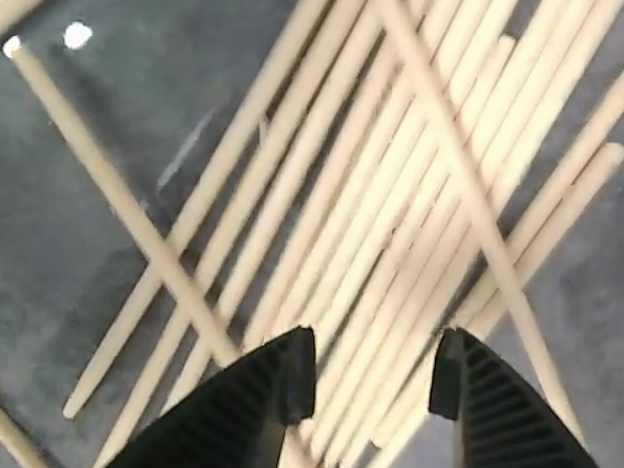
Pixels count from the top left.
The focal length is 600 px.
- Let me check the distance from the chopsticks at column 456, row 196 to the point at column 463, row 124.
A: 4 mm B: 9 mm C: 19 mm
- C
- dist the point at column 575, row 134 to the point at column 7, row 171?
A: 63 mm B: 97 mm C: 148 mm D: 226 mm
- C
- Estimate how far from the lens the point at column 463, row 124 is.
A: 285 mm B: 146 mm
- B
- I'm wondering how far the point at column 6, row 138 is from the point at column 214, row 28.
A: 62 mm B: 31 mm
- A
